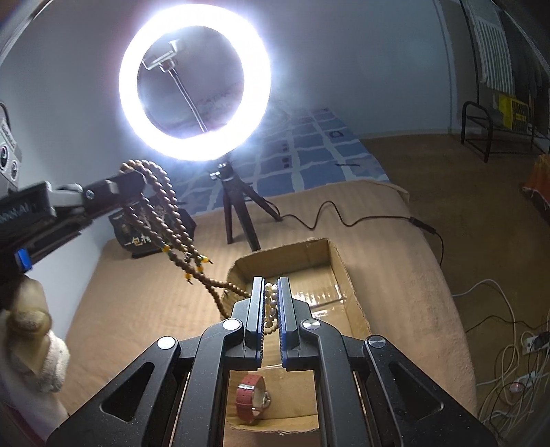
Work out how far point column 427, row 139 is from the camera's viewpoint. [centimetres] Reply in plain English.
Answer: In this image, the depth of point column 427, row 139 is roughly 122.9 centimetres.
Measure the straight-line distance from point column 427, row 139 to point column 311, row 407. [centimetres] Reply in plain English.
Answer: Straight-line distance, point column 427, row 139 to point column 311, row 407: 183.6 centimetres.
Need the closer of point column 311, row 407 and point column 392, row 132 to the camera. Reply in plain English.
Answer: Of point column 311, row 407 and point column 392, row 132, nearest the camera position is point column 311, row 407.
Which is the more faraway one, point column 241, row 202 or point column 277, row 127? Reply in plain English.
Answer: Between point column 241, row 202 and point column 277, row 127, the one lying at greater depth is point column 277, row 127.
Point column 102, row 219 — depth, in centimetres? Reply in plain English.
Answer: Point column 102, row 219 lies at roughly 65.6 centimetres from the camera.
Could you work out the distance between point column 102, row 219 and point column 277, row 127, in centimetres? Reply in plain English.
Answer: Measured point to point, point column 102, row 219 and point column 277, row 127 are 92.5 centimetres apart.
